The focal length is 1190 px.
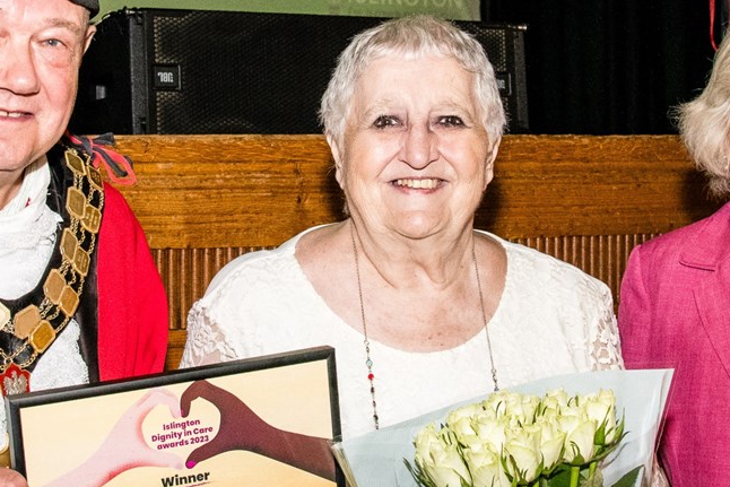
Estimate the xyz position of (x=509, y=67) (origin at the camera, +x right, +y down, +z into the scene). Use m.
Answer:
(0.38, -0.47, 3.20)

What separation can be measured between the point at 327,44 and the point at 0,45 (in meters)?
1.63

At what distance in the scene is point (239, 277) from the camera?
1.88 metres

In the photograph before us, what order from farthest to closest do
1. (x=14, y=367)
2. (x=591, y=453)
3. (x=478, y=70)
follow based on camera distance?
(x=478, y=70)
(x=14, y=367)
(x=591, y=453)

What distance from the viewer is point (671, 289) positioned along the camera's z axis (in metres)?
2.19

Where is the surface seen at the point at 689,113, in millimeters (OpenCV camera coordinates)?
(639, -255, 2371)

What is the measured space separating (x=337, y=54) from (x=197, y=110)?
43cm

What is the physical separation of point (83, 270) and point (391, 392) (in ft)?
1.64

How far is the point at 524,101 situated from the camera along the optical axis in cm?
325

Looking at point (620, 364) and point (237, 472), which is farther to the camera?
point (620, 364)

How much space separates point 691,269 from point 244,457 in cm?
107

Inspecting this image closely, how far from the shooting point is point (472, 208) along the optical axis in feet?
6.11

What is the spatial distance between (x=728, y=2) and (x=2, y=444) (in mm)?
3506

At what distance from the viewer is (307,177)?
98.9 inches

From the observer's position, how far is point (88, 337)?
1709 millimetres

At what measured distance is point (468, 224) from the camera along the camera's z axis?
188 cm

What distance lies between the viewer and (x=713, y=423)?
2.07m

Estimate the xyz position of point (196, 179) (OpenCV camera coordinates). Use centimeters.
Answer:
(-34, -13, 238)

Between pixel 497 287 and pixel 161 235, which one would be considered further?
pixel 161 235

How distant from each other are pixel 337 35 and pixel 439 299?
4.62 ft

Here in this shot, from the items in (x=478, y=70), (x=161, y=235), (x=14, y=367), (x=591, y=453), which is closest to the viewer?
(x=591, y=453)

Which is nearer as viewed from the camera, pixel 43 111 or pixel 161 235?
pixel 43 111

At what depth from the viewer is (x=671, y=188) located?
297 cm
